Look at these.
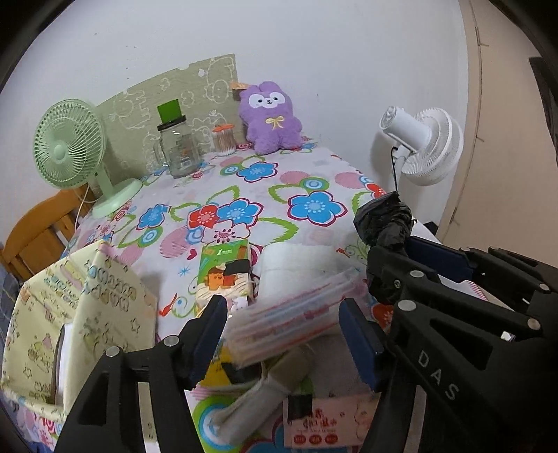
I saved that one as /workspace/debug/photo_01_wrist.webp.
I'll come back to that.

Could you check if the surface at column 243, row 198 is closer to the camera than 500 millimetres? Yes
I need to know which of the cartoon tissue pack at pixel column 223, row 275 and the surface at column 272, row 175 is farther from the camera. The surface at column 272, row 175
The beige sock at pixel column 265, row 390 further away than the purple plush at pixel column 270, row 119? No
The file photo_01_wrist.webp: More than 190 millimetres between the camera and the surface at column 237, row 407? No
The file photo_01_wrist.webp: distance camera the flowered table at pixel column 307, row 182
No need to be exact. Approximately 351 millimetres
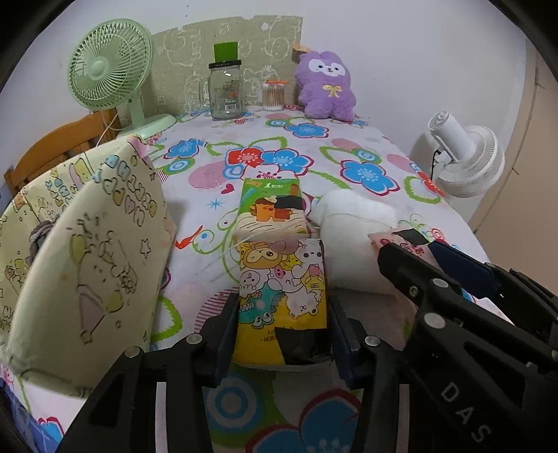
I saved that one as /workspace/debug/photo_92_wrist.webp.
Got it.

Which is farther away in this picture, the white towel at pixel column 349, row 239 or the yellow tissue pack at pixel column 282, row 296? The white towel
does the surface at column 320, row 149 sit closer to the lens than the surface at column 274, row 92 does Yes
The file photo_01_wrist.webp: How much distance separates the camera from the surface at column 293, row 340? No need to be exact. Approximately 129 millimetres
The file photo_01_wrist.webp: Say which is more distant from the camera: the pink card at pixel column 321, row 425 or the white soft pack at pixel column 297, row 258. The white soft pack
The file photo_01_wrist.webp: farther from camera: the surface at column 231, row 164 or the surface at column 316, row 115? The surface at column 316, row 115
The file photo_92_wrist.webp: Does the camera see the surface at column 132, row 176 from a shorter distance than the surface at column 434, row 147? Yes
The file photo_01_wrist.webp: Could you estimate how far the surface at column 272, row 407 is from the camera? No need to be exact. Approximately 117 millimetres
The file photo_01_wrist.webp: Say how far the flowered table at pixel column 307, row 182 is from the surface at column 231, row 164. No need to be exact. Approximately 206 millimetres
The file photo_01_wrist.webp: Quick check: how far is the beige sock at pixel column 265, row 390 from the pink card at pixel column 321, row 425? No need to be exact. Approximately 47 millimetres
